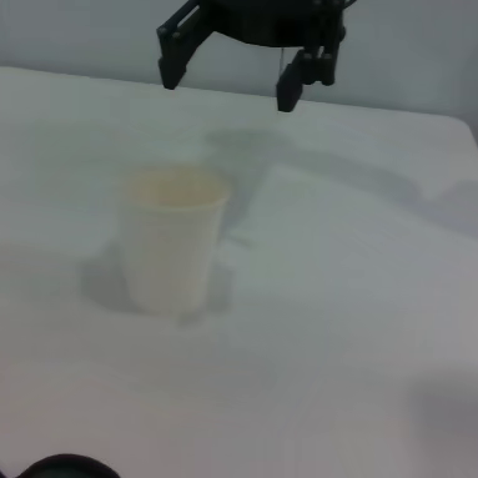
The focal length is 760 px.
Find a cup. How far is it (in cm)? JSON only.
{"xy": [160, 275], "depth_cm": 46.1}
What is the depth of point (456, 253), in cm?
58.1
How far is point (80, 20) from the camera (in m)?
0.943
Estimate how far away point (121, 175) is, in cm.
68.1
